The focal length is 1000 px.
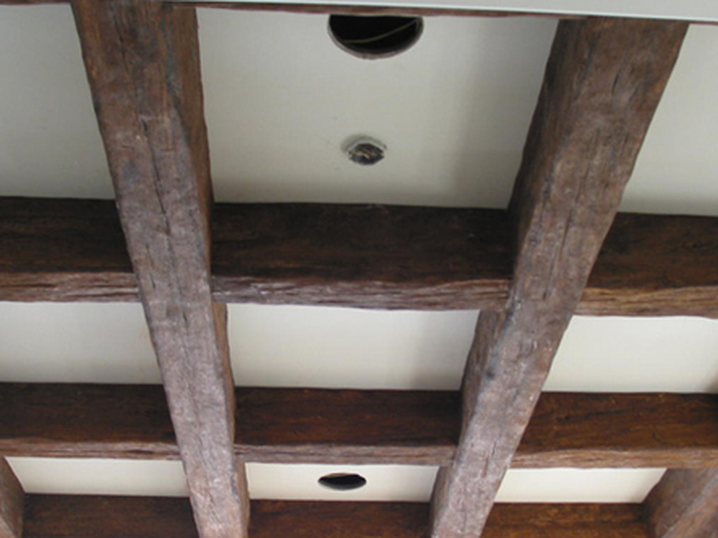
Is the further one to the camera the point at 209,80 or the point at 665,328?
the point at 665,328

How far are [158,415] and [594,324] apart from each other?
140 cm

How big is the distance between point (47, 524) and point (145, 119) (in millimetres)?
2544

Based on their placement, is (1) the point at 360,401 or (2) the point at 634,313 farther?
(1) the point at 360,401

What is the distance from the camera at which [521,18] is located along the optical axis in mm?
2111

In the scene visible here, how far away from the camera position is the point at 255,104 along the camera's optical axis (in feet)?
7.52

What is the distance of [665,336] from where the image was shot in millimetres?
3026

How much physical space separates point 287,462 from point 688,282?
143cm

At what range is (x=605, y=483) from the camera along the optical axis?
393 centimetres

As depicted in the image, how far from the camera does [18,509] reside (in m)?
3.91

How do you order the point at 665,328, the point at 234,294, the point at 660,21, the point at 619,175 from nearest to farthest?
the point at 660,21 → the point at 619,175 → the point at 234,294 → the point at 665,328

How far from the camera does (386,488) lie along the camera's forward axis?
12.9ft

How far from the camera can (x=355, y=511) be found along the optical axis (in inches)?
159

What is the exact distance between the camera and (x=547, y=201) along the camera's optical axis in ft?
7.03

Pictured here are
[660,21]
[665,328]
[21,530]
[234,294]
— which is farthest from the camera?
[21,530]

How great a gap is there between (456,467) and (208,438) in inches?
32.4

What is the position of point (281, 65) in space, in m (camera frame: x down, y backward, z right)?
(-0.44, -2.19, -0.17)

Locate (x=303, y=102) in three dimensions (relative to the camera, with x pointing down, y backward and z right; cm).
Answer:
(-38, -228, -12)

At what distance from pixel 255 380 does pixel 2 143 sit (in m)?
1.19

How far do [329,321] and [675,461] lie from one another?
49.5 inches

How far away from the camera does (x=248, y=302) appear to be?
2.47m

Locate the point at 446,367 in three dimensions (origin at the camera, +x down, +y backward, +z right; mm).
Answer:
(311, -3160, 277)
